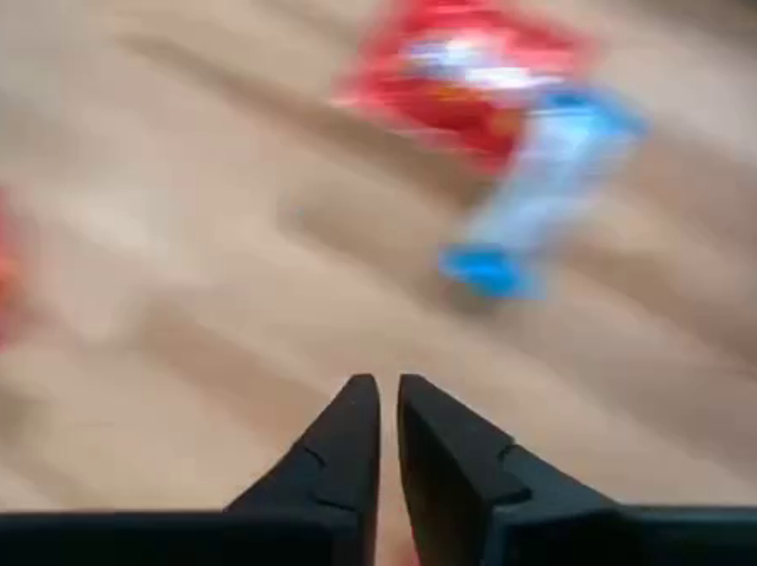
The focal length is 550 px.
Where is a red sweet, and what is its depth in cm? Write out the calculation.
Location: (459, 59)
Edges: (377, 29), (529, 102)
Span in pixels = √((529 − 377)² + (102 − 29)²) = 169 px
Actual span ≈ 7.6 cm
Distance = focal length × actual span / span in pixels = 550 × 7.6 / 169 = 24.7 cm
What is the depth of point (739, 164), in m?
0.23
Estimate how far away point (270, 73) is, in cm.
26.0
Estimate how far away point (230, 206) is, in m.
0.26
